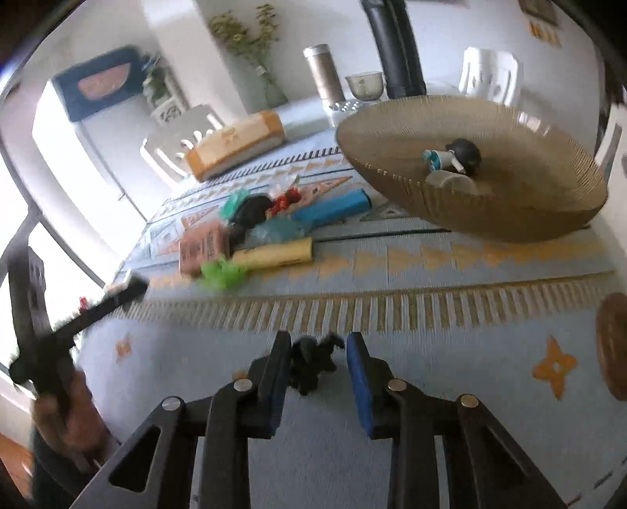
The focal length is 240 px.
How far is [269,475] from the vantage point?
105 millimetres

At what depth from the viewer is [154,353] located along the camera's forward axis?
18.8 centimetres

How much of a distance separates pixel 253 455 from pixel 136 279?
18.5 cm

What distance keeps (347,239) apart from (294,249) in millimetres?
45

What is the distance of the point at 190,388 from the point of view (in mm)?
156

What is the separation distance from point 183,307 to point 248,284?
78 mm

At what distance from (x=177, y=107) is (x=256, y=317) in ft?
4.142

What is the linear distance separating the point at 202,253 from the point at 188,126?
755mm

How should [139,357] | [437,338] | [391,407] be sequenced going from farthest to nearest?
1. [139,357]
2. [437,338]
3. [391,407]

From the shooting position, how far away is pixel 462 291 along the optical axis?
0.142 meters

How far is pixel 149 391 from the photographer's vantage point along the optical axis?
163 millimetres

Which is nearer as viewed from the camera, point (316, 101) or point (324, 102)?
point (324, 102)

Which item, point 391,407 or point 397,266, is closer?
point 391,407

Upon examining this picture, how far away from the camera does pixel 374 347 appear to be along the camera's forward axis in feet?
0.459

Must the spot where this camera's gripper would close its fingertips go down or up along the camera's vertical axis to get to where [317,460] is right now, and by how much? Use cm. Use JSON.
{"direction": "down", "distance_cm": 6.5}

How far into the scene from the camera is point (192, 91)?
2.225 ft

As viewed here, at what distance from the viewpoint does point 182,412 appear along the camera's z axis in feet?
0.205

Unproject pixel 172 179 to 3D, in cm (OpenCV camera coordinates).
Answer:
(-45.5, -31.2, 62.3)

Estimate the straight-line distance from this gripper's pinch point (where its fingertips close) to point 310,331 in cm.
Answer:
3.1

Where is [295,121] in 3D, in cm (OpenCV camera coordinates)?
(-5.1, -39.3, 51.6)

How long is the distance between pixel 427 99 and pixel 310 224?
0.235m

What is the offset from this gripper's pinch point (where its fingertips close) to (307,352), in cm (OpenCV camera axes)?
(-0.5, -0.1, -1.7)

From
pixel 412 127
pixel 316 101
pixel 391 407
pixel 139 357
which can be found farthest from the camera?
pixel 316 101

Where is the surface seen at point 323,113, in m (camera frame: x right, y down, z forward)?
(0.019, -0.411, 0.504)

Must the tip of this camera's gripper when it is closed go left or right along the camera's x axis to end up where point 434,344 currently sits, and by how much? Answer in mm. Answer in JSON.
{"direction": "right", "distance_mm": 70}

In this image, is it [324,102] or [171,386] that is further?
[324,102]

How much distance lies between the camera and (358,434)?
111 millimetres
